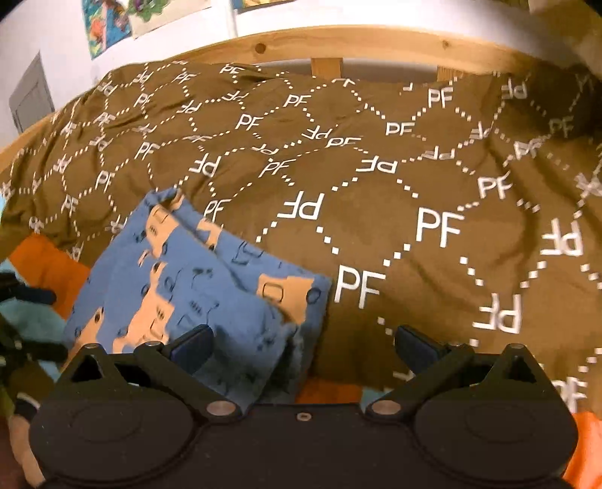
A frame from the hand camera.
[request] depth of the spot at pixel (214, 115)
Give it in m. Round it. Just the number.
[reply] 0.35
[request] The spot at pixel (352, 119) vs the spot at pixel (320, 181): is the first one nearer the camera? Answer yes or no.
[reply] no
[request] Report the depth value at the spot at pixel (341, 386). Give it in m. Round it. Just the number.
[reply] 0.16
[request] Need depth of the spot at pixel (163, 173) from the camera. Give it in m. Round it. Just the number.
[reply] 0.29
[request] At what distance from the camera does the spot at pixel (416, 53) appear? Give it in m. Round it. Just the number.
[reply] 0.29
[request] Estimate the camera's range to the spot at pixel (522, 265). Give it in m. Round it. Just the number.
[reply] 0.14
